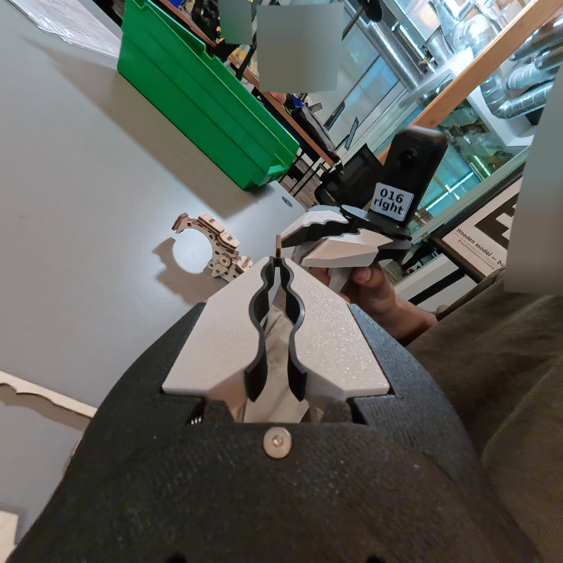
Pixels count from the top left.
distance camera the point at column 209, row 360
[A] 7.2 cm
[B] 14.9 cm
A

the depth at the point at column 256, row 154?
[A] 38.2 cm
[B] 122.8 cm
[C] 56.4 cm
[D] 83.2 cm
A

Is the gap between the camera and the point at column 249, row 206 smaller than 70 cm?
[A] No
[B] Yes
B

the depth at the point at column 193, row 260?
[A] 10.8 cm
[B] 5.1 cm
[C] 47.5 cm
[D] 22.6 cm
D

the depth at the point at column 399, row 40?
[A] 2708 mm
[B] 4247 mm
B

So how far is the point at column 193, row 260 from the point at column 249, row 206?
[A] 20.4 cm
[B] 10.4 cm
A

